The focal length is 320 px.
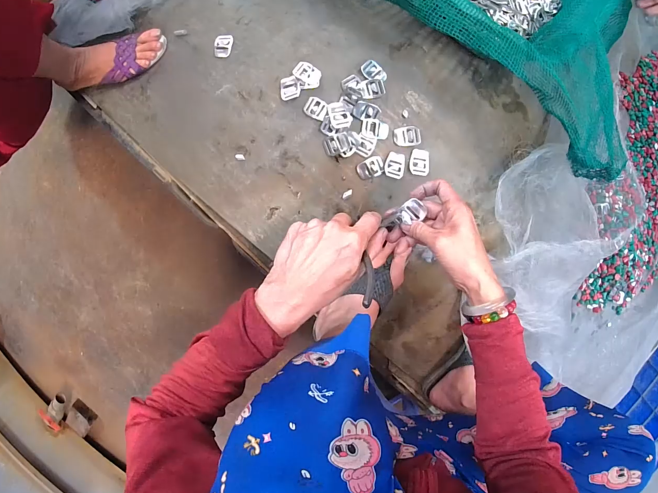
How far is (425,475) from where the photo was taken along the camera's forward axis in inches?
9.75

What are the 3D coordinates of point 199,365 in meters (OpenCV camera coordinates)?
(-0.120, 0.109, 0.264)

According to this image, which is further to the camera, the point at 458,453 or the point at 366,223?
the point at 458,453

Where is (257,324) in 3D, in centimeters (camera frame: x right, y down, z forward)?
(-6.2, 6.7, 26.5)

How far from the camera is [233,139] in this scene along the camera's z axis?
44.7 cm

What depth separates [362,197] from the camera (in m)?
0.47

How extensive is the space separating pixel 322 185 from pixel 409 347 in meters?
0.32

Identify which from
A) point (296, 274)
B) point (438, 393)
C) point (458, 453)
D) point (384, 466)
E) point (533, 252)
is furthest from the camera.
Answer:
point (438, 393)

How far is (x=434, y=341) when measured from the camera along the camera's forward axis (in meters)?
0.54

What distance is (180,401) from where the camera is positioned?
25.5 cm

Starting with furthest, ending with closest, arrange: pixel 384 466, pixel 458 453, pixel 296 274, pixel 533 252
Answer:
pixel 533 252 > pixel 458 453 > pixel 296 274 > pixel 384 466

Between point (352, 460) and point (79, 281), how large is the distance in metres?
0.87

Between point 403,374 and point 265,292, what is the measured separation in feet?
1.31

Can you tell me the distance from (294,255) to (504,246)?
0.37 meters

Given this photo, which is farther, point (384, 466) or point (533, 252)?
point (533, 252)

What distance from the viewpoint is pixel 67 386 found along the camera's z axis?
2.659 feet

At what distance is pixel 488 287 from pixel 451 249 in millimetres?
54

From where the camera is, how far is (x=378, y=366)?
56.5cm

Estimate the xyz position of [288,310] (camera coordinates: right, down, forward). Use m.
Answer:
(-0.035, 0.056, 0.274)

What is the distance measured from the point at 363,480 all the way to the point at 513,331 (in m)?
0.22

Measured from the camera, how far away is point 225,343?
0.27 m

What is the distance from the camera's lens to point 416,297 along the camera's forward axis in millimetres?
515
